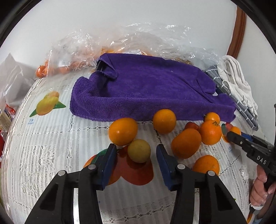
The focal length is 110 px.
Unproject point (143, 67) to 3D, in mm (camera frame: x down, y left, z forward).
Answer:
(-146, -20, 274)

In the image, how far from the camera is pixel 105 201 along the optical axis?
8.3cm

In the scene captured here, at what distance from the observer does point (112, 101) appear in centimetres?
12.5

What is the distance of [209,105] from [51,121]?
0.272 meters

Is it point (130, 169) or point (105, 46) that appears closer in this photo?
point (130, 169)

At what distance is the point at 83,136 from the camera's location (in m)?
0.128

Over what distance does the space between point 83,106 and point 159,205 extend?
152 millimetres

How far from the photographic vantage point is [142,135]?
143 millimetres

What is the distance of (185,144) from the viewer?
0.111 m

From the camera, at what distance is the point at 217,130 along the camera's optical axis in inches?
5.01

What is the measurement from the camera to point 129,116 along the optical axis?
146 millimetres

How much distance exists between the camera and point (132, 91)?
0.194 metres

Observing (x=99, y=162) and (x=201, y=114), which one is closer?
(x=99, y=162)

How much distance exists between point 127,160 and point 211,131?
127 mm

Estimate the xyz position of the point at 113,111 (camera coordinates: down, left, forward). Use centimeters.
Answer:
(-1.1, 2.9, 13.5)

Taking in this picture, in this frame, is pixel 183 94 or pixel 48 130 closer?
pixel 48 130

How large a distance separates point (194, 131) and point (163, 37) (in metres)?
0.345
